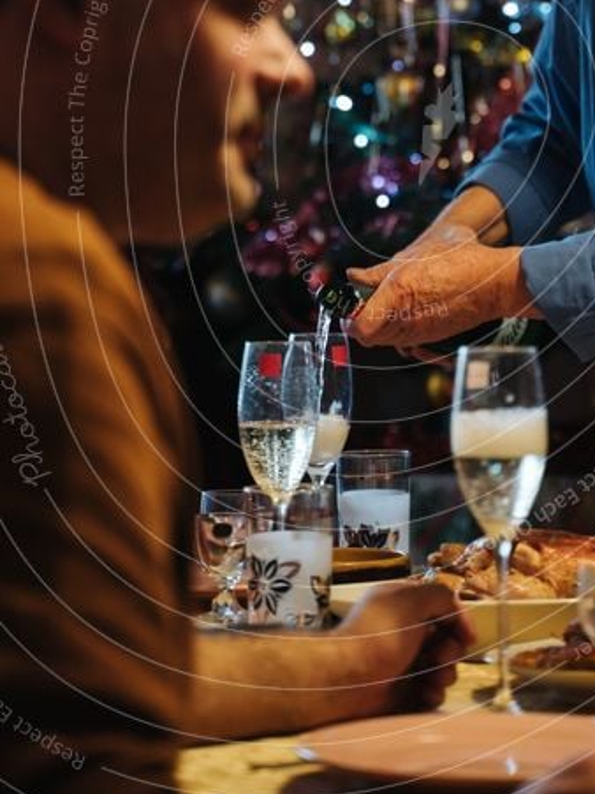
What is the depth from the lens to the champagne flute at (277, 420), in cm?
169.7
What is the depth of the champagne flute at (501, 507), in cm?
133.7
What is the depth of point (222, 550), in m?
1.654
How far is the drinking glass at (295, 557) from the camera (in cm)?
140.9
